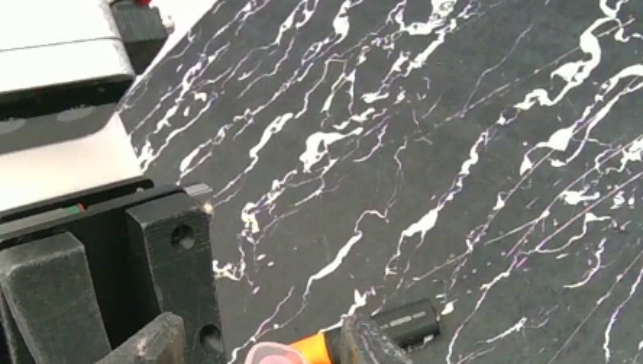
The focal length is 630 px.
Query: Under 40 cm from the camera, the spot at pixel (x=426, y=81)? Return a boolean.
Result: False
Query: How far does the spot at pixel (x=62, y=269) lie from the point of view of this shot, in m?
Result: 0.159 m
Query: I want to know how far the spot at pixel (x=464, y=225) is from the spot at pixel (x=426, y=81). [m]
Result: 0.142 m
